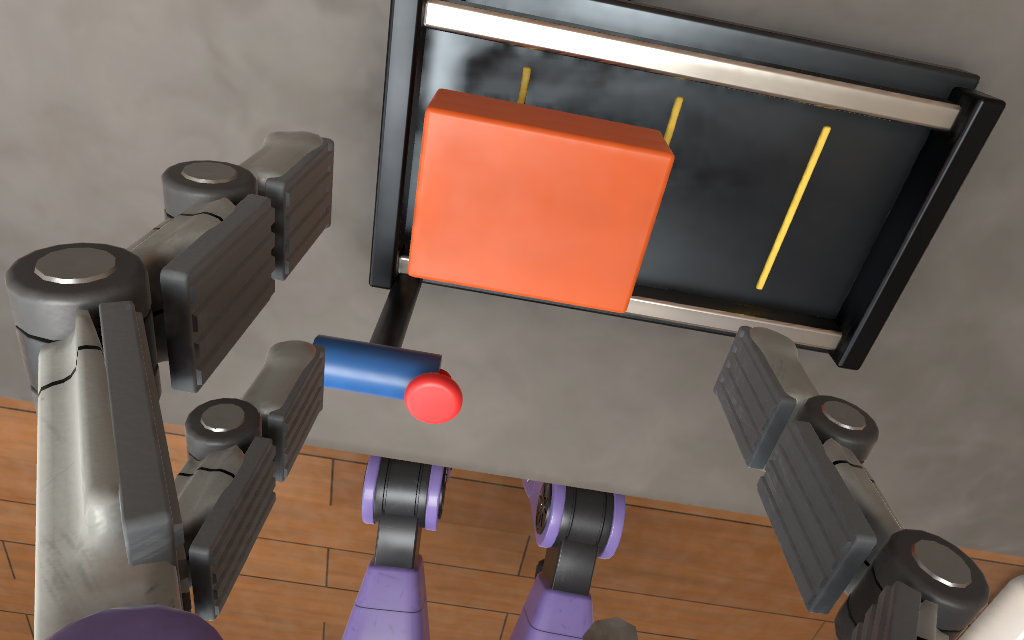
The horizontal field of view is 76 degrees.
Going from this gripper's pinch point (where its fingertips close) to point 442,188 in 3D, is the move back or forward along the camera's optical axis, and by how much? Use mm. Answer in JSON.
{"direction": "forward", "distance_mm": 62}

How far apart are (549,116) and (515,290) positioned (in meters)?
0.060

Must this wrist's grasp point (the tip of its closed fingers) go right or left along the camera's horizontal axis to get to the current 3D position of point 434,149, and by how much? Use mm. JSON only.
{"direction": "left", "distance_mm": 29}

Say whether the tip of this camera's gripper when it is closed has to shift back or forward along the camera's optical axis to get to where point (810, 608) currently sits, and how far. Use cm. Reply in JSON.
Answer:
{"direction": "back", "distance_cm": 3.8}

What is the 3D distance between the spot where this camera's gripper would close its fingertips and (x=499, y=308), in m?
0.171

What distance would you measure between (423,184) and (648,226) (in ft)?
0.248

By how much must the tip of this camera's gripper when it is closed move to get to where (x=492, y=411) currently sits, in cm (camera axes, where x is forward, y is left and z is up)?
(20.3, 1.5, -4.3)

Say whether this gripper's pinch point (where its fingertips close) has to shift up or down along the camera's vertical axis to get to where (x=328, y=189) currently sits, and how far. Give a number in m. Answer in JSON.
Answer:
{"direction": "up", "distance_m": 0.035}

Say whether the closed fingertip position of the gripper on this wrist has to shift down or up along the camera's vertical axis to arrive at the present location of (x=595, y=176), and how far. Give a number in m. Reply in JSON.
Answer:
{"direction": "up", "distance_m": 0.053}

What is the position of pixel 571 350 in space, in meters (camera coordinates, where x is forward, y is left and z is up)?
(0.335, -0.030, -0.015)

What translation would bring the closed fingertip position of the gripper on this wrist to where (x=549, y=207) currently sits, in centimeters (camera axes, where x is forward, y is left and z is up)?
(6.4, -0.8, 4.4)

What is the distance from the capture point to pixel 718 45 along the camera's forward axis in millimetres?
246

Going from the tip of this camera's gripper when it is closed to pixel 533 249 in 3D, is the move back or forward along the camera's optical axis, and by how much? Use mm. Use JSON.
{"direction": "forward", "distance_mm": 72}

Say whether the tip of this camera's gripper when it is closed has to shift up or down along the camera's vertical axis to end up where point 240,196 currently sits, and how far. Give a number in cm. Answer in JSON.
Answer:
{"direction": "up", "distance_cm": 2.7}

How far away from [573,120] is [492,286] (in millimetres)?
63

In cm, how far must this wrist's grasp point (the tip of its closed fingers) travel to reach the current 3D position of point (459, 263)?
8.3

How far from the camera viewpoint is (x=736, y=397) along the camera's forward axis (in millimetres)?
156

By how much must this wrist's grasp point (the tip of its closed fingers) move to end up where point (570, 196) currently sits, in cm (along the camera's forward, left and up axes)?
(6.2, -1.5, 4.7)

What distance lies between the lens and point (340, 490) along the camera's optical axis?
1424 mm

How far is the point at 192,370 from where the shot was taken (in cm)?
9.3
